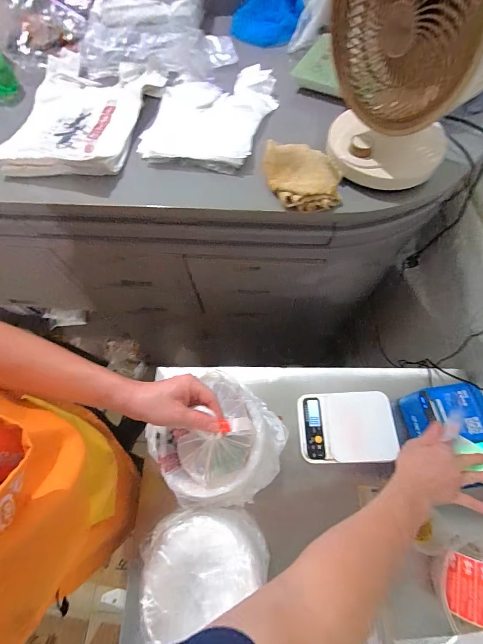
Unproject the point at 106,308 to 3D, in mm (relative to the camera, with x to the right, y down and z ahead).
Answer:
(-411, -40, 910)

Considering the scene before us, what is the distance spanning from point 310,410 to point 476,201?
0.609 m

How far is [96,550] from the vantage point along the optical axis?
0.511 meters

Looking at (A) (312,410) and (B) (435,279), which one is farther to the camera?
(B) (435,279)

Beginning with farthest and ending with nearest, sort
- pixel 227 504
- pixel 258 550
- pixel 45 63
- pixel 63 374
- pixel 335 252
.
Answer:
pixel 45 63 > pixel 335 252 > pixel 227 504 > pixel 258 550 > pixel 63 374

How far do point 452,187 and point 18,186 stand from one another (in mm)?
785

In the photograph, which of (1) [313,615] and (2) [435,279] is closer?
(1) [313,615]

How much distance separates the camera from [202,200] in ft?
1.719

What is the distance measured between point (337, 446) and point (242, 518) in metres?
0.219

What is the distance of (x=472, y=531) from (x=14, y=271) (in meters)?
1.153

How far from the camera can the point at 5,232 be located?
2.080 feet

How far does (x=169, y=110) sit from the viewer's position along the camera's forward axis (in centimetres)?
63.2

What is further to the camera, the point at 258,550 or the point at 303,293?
the point at 303,293

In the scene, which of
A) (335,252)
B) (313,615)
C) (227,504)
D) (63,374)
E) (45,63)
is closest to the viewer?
(313,615)

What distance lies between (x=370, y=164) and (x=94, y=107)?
566 millimetres

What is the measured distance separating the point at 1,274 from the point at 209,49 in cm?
75.3

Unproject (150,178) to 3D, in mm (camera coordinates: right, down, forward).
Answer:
(-166, -262, 551)

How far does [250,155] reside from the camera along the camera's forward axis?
1.763 feet

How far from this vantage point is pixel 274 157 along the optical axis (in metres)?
0.514

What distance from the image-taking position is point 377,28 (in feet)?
1.275

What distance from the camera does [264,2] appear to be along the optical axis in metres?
0.735

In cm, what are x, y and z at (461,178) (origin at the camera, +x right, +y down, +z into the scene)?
(39.0, -25.4, 52.6)

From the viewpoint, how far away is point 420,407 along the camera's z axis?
0.552m
